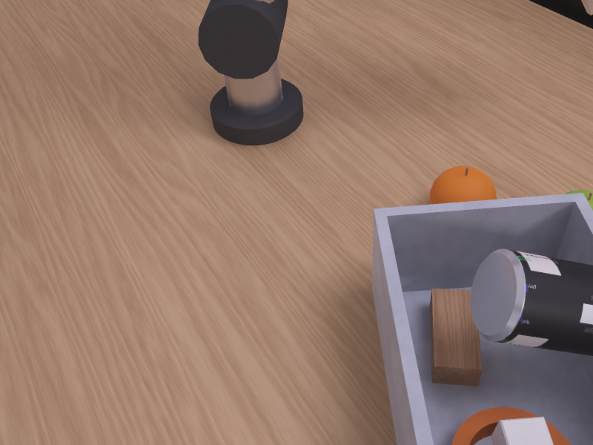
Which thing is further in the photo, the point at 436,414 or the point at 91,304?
the point at 91,304

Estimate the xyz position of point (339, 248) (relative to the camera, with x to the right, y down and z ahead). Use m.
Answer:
(0.050, 0.030, 0.721)

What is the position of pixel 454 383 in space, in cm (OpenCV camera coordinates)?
(14.9, 15.3, 58.0)

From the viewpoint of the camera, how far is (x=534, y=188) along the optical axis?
2.525 ft

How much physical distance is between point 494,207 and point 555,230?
0.249 feet

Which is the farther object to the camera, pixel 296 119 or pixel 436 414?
pixel 296 119

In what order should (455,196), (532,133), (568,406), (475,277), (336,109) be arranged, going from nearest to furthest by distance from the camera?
(475,277) → (568,406) → (455,196) → (532,133) → (336,109)

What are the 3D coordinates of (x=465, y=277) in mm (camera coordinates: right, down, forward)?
(180, 59, 651)

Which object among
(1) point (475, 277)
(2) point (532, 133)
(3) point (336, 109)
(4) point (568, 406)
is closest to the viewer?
(1) point (475, 277)

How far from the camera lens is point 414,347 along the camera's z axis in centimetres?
61.4

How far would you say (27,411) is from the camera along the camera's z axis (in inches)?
23.51

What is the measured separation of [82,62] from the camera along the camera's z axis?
1.08 m

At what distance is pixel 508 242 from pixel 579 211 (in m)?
0.07

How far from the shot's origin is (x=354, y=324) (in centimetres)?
64.2

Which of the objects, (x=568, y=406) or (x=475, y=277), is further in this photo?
(x=568, y=406)

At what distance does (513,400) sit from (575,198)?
7.80 inches

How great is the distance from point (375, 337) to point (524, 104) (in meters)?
0.47

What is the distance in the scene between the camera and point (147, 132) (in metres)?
0.92

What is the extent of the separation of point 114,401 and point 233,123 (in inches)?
16.35

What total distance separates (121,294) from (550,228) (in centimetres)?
46.2

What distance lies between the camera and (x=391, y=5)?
3.782 feet

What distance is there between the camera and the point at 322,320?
2.130 feet

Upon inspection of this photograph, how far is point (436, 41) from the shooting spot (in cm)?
104.7
